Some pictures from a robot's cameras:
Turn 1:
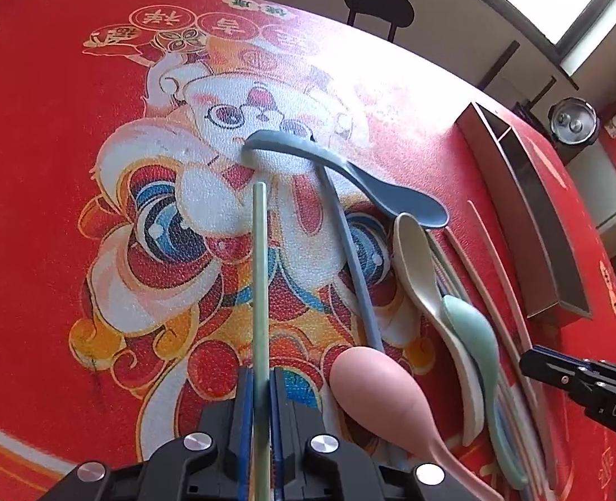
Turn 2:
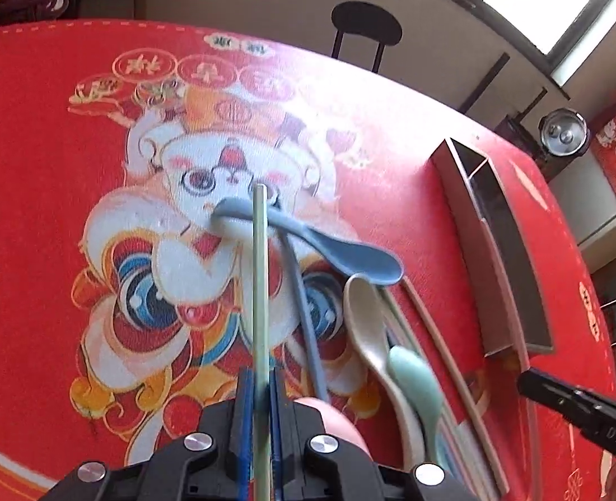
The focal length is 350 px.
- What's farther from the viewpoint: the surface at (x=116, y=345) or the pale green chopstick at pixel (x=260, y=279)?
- The surface at (x=116, y=345)
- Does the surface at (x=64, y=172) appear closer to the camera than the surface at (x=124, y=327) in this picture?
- No
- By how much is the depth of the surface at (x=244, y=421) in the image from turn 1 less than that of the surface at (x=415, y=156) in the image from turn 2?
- 33.8 cm
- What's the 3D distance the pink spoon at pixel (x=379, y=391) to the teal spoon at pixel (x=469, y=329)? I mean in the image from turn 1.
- Approx. 7.6 cm
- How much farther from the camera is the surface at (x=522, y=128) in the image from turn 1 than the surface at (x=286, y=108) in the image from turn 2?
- 22.8 cm
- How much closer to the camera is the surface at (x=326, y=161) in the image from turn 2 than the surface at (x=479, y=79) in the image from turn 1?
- 96.6 cm
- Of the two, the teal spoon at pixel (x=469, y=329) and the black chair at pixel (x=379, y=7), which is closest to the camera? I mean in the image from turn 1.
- The teal spoon
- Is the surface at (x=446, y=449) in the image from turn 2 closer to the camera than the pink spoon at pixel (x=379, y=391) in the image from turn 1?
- No
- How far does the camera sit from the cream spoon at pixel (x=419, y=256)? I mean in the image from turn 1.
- Approx. 21.4 cm
